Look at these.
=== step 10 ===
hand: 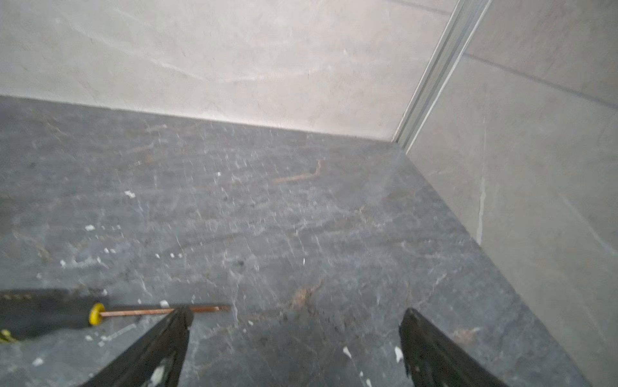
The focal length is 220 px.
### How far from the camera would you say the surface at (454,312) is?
approx. 22.8 centimeters

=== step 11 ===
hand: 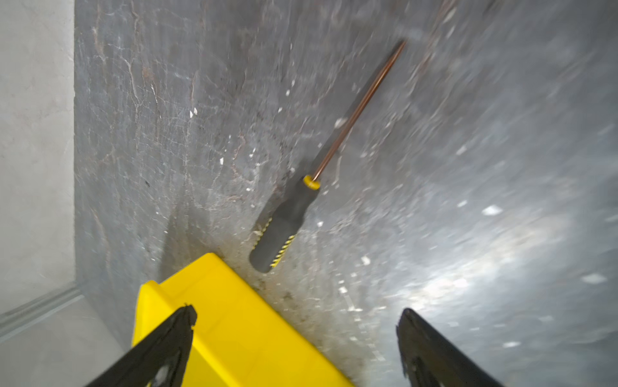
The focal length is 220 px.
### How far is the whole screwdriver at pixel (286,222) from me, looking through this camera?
approx. 17.1 centimeters

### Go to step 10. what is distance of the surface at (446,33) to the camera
approx. 41.8 centimeters

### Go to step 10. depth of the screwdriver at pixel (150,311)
approx. 17.6 centimeters

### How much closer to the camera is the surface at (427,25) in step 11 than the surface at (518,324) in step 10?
11.3 centimeters

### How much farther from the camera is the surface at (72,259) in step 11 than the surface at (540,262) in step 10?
23.9 centimeters

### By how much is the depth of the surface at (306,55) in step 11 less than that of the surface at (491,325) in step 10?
7.2 centimeters

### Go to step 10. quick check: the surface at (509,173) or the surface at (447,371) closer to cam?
the surface at (447,371)

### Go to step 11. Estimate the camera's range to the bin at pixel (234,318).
approx. 21.0 centimeters

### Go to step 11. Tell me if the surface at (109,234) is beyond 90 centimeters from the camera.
no

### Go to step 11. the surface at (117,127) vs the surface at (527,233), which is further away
the surface at (117,127)

